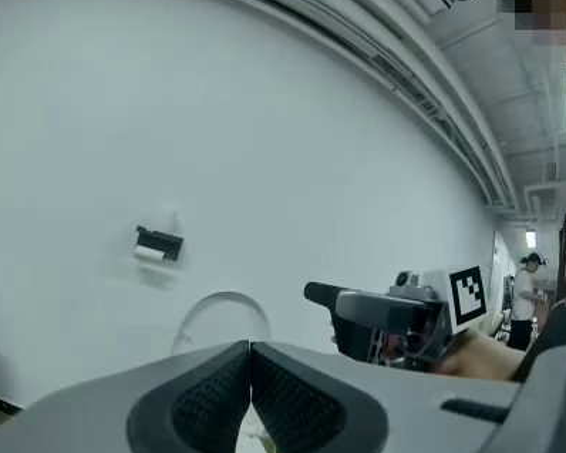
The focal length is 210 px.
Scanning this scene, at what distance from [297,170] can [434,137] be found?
67.95 inches

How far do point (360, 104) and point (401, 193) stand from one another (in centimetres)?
67.0

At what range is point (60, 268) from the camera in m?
0.540

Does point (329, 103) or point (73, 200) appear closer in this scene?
point (73, 200)

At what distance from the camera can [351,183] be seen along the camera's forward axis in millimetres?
1249

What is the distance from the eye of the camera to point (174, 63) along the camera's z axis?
2.602 ft

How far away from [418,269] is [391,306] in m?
1.724

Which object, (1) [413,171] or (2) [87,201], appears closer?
(2) [87,201]

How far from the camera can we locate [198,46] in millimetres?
851

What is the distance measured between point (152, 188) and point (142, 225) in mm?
153

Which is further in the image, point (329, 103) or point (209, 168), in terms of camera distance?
point (329, 103)

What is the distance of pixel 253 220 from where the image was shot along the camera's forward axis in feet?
3.094

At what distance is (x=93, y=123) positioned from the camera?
2.043ft

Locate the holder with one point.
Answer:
(161, 247)

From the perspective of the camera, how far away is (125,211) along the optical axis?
68.5 centimetres

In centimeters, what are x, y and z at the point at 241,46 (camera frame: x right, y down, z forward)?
(-18.6, -97.7, 96.4)

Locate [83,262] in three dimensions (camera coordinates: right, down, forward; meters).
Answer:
(-0.746, 0.130, 0.590)

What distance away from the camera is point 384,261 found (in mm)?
1368
